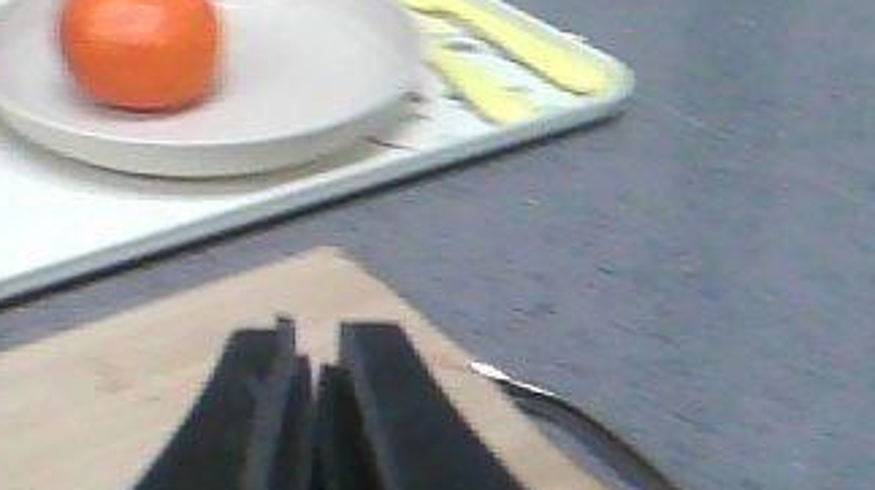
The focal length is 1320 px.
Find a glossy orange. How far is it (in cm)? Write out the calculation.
Pixel: (139, 25)
Edges: (60, 35), (218, 35)
Size in the image = 218 - 60 = 158 px
Actual size: about 6.4 cm
Depth = focal length * actual size / size in the image = 1320 * 6.4 / 158 = 53.5 cm
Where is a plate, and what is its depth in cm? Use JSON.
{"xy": [321, 55], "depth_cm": 62.8}
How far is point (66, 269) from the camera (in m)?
0.451
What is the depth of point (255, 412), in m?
0.102
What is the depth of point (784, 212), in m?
0.511
